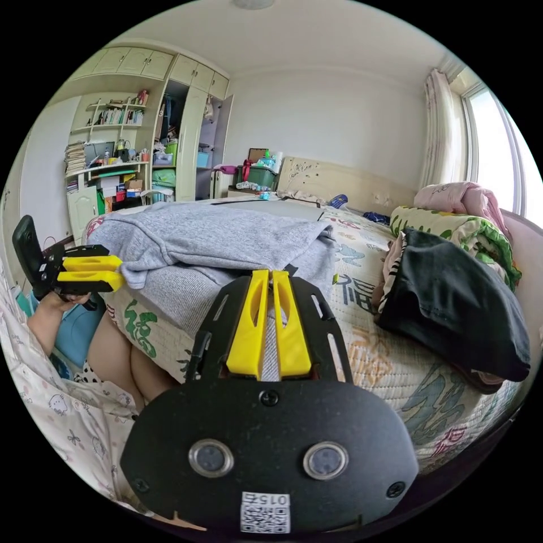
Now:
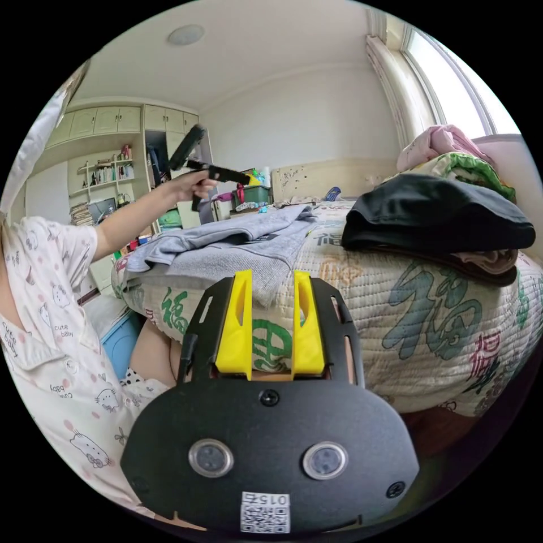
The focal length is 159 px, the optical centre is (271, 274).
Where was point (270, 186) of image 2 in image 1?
[278, 172]
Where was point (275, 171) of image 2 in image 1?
[288, 158]
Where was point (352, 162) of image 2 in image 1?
[368, 176]
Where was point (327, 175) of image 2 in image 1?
[339, 180]
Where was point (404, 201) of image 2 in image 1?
[457, 294]
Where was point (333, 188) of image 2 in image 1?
[341, 195]
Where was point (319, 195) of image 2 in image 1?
[325, 197]
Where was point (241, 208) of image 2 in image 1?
[241, 187]
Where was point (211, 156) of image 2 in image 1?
[227, 123]
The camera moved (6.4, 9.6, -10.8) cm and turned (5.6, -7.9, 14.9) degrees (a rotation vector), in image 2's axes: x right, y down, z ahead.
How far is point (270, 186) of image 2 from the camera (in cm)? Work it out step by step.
Same point in image 1: (278, 172)
Lens distortion: too large to triangulate
Depth: about 288.4 cm
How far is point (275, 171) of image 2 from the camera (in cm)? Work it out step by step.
Same point in image 1: (288, 158)
Lens distortion: too large to triangulate
Depth: about 274.1 cm
